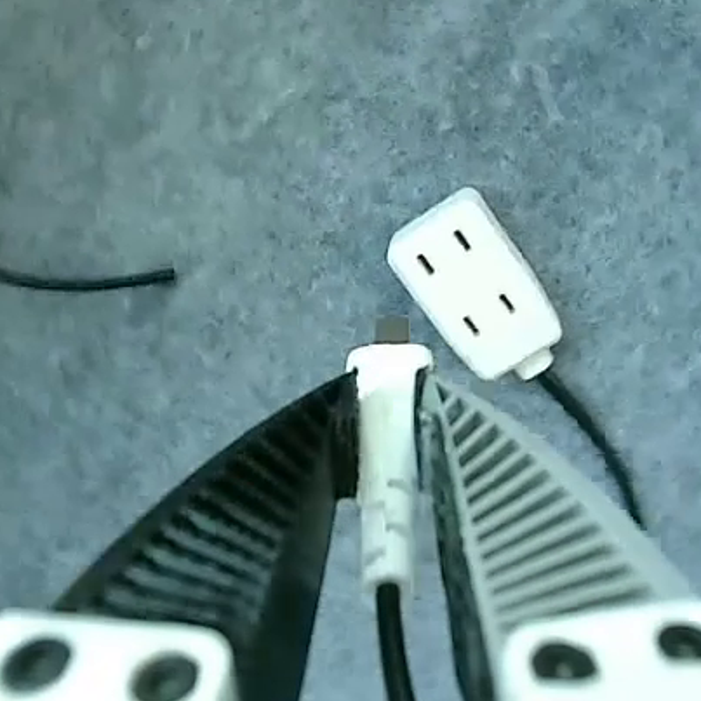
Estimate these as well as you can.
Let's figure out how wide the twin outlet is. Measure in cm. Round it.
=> Around 3cm
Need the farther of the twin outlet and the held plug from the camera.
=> The twin outlet
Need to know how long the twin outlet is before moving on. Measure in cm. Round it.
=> Around 6cm
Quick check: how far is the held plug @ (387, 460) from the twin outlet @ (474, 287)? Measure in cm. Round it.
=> Around 9cm
